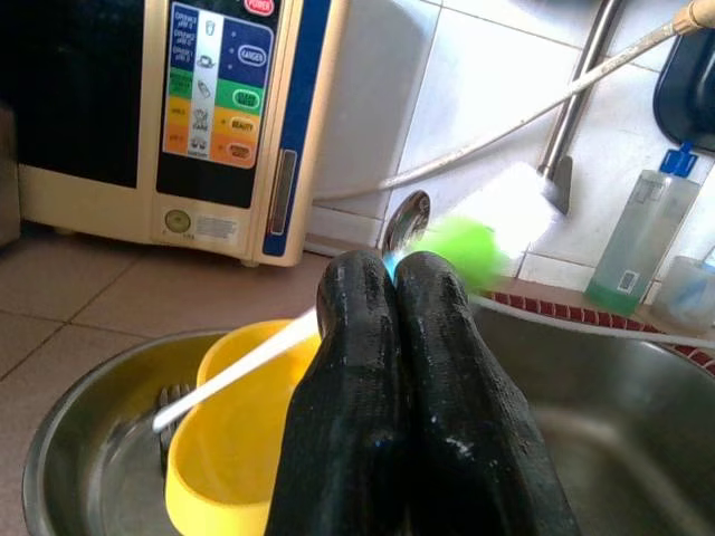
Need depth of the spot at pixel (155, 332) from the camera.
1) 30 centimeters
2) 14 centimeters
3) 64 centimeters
1) 30 centimeters
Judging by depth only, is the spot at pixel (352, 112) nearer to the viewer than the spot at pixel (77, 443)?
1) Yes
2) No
2) No
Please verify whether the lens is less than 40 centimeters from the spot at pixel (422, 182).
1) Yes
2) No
2) No
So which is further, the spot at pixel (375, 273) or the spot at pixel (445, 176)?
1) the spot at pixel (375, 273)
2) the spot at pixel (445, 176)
2) the spot at pixel (445, 176)
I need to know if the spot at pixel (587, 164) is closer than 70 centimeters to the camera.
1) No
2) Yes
2) Yes
